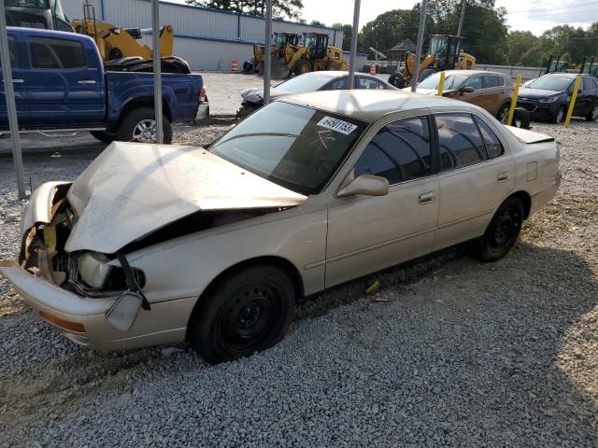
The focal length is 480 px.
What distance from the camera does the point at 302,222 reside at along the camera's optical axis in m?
3.05

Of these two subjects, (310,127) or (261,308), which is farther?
(310,127)

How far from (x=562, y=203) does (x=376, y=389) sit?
532 cm

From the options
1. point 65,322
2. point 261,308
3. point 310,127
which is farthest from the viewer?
point 310,127

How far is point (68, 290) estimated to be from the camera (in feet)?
8.70

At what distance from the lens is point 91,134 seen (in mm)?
9781

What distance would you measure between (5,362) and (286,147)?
2.31 metres

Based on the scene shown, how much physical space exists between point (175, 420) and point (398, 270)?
7.69ft

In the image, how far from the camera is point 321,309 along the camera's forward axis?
12.5 ft

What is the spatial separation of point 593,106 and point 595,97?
0.33 meters

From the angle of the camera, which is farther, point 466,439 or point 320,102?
point 320,102

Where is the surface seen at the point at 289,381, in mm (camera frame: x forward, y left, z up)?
(2873, 59, -947)

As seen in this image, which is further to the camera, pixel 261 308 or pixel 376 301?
pixel 376 301

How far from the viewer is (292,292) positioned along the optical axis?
3.15 m

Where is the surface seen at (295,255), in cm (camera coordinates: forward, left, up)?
(305, 2, -20)

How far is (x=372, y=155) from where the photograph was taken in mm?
3469

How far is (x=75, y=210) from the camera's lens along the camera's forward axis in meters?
3.07

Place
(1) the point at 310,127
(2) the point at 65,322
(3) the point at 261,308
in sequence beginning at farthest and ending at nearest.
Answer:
(1) the point at 310,127, (3) the point at 261,308, (2) the point at 65,322

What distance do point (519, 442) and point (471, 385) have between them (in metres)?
0.46

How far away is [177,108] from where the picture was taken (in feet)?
27.7

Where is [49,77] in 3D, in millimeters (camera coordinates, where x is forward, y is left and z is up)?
(7270, 3804, 2225)

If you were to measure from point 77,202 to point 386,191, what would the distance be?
2.02 metres

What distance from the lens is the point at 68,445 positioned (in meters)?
2.33
